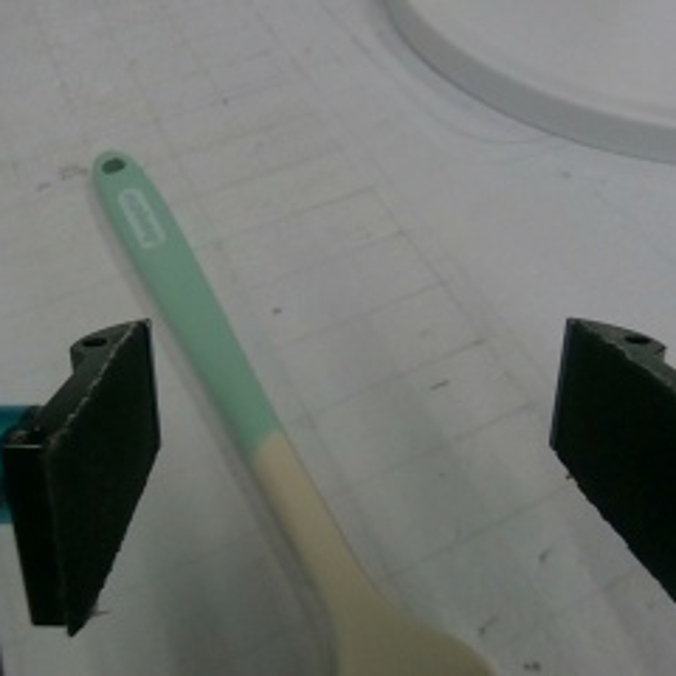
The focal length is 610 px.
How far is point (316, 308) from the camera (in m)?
0.159
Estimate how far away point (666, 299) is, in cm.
15.7
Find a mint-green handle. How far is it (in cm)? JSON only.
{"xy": [145, 226], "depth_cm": 17.1}
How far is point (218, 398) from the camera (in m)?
0.142
